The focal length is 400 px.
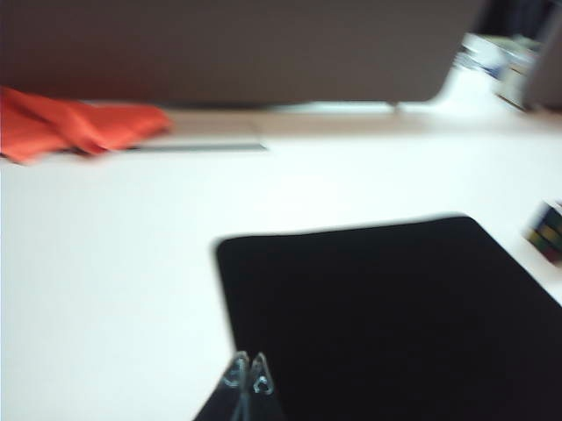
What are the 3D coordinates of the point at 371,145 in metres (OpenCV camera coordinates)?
(0.146, -0.117, 0.699)

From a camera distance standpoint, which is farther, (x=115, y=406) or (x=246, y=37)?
(x=246, y=37)

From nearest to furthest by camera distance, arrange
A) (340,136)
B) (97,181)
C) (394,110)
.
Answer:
(97,181), (340,136), (394,110)

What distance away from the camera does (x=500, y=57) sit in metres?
1.315

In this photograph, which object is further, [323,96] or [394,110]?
[394,110]

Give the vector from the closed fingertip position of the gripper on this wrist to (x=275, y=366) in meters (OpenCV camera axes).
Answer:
(-0.002, 0.093, 0.243)

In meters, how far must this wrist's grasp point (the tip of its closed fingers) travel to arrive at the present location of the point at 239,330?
0.277

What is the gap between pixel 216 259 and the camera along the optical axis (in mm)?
426

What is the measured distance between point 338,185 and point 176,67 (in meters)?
0.324

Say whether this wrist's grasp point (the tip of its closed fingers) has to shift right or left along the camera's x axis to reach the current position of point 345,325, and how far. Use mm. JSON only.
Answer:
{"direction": "right", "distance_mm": 64}

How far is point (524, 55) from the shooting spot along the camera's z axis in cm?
119.3

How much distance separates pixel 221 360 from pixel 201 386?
0.026 meters

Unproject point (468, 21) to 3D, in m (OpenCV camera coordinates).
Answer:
(0.326, -0.345, 0.726)

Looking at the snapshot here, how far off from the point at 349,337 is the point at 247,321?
0.096m

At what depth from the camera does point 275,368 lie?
33.6cm

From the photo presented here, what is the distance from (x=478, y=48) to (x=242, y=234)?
4.354 feet

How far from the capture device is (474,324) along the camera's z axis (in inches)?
15.98

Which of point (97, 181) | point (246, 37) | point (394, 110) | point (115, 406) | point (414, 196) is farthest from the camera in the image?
point (394, 110)

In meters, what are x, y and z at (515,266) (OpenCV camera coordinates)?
(0.277, 0.067, 0.488)

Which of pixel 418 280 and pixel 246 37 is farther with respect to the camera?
pixel 246 37

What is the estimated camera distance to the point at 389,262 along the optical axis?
0.461 meters

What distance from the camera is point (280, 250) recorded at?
0.450 meters

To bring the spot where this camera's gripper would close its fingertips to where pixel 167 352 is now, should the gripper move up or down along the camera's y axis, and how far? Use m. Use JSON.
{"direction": "down", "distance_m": 0.081}

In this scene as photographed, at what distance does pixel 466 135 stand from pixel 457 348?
533mm

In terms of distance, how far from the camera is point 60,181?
49.7 cm

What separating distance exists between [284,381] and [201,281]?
0.133 meters

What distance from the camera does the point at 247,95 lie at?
0.708m
